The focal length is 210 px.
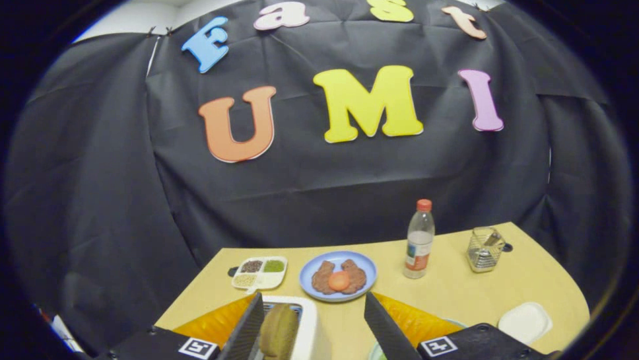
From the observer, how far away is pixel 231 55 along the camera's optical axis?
2.240 ft

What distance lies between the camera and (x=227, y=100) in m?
0.727

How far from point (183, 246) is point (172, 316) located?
1.657 feet

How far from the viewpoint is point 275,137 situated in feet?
2.489

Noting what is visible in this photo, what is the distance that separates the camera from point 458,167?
70.3cm

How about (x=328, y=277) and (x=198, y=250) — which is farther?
(x=198, y=250)

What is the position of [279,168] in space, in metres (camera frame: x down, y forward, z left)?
(-0.049, 0.776, 0.146)

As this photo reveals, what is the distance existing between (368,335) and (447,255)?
1.230ft

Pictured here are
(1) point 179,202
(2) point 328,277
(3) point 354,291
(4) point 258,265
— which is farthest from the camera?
(1) point 179,202

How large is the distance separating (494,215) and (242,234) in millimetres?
1143

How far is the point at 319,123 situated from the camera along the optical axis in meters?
0.743

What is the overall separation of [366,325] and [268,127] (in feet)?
2.504

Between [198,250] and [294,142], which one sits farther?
[198,250]

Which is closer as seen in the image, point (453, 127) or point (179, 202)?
point (453, 127)

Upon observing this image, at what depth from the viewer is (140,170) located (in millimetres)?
647

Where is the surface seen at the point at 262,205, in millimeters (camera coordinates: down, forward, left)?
(111, 798, 221)

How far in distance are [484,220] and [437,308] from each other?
2.109 feet

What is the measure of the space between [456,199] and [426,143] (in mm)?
292

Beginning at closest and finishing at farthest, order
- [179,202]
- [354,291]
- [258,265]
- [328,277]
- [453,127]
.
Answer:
[354,291] → [328,277] → [258,265] → [453,127] → [179,202]

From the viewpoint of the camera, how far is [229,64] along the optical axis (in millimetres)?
695

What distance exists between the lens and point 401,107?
2.279ft

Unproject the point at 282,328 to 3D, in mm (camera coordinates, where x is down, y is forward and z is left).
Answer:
(186, 176, 42)

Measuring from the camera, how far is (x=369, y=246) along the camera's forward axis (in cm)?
66.2
